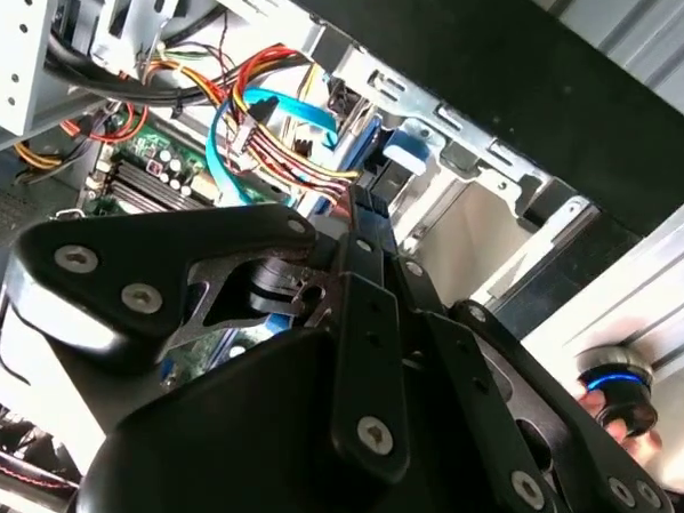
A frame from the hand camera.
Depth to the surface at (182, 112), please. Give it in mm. 326 millimetres
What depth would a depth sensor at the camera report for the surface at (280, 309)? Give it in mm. 109 millimetres
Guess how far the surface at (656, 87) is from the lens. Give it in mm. 289 millimetres
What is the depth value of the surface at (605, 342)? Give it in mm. 400 millimetres
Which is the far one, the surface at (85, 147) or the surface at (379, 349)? the surface at (85, 147)
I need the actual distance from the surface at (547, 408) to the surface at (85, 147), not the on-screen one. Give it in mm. 350 millimetres
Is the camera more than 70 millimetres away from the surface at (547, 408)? yes
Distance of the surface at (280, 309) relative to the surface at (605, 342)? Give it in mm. 386 millimetres
